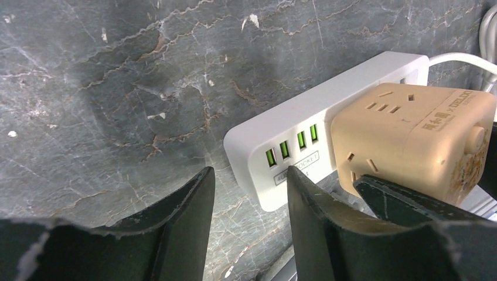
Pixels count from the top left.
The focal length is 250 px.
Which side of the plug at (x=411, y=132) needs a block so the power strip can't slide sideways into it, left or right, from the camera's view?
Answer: left
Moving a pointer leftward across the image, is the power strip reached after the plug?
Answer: yes
